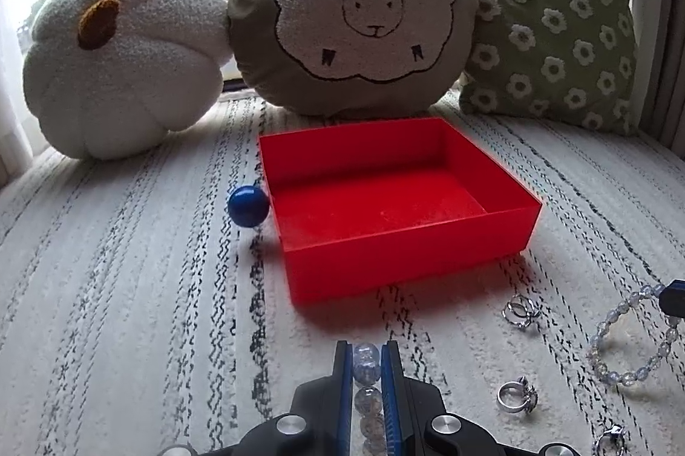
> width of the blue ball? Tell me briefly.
Edge to edge, the blue ball spans 0.033 m.
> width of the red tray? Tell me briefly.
Edge to edge, the red tray spans 0.212 m.
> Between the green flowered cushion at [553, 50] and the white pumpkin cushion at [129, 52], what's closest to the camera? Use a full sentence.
From the camera's viewpoint, the closer of the green flowered cushion at [553, 50] and the white pumpkin cushion at [129, 52] is the white pumpkin cushion.
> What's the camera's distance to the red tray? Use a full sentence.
In camera coordinates, the red tray has a depth of 0.343 m.
